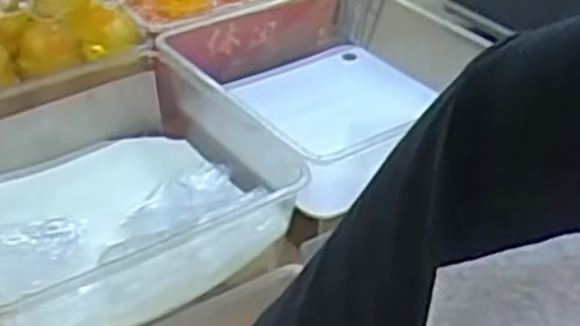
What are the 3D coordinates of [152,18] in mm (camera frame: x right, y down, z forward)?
(-175, -184, 1049)

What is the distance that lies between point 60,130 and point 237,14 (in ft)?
0.877

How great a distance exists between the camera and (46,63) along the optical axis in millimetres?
927

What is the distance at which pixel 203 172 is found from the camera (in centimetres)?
82.0

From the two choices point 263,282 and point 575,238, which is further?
point 263,282

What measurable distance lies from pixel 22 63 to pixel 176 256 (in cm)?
36.5

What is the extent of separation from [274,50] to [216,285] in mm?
463

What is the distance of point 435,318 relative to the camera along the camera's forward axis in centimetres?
24.4

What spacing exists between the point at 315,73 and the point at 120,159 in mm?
295

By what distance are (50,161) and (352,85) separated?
373 millimetres

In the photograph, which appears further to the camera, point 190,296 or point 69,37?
point 69,37

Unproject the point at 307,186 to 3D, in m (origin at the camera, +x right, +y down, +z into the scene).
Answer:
(0.016, 0.021, 0.748)

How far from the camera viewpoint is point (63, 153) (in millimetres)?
897

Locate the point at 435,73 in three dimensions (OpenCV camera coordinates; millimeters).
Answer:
(206, -128, 1193)

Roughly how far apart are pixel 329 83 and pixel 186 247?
424 millimetres

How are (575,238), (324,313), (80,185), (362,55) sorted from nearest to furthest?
(575,238) < (324,313) < (80,185) < (362,55)

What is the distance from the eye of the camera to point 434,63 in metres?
1.183

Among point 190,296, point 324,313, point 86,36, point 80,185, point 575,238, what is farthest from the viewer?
point 86,36

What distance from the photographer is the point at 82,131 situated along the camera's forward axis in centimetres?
90.9

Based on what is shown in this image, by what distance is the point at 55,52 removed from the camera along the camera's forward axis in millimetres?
927

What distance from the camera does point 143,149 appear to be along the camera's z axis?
89.6 centimetres

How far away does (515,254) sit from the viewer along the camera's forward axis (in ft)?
0.724

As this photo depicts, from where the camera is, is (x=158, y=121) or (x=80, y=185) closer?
(x=80, y=185)
